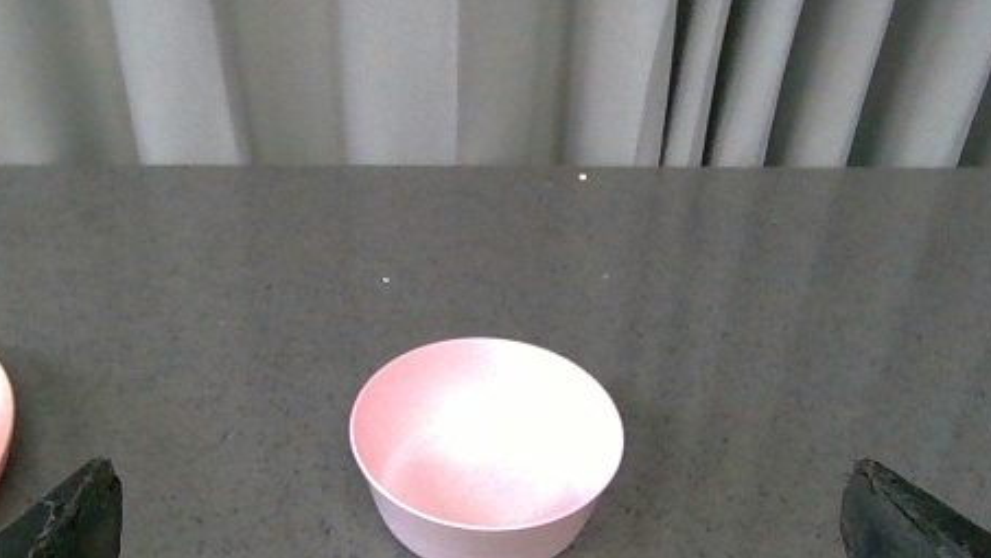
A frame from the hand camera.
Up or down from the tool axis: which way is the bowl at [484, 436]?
Down
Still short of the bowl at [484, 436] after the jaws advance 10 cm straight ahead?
Yes
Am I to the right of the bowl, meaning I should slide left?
No
